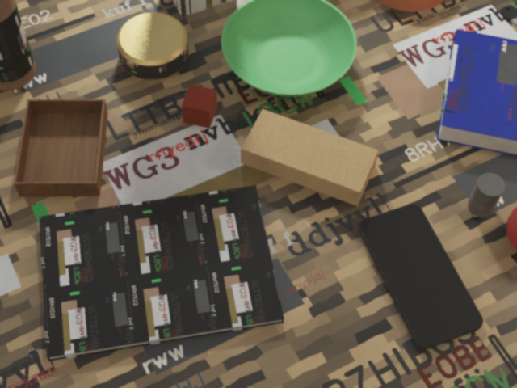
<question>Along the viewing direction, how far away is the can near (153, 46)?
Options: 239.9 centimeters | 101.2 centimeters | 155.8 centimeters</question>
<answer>101.2 centimeters</answer>
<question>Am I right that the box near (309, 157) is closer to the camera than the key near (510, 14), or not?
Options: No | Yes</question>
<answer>Yes</answer>
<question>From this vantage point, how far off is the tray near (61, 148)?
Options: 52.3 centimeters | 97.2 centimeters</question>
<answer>97.2 centimeters</answer>
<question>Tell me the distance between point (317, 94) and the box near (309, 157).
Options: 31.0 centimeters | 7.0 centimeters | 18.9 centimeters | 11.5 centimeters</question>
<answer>11.5 centimeters</answer>
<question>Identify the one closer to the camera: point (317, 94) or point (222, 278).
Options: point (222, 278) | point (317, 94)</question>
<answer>point (222, 278)</answer>
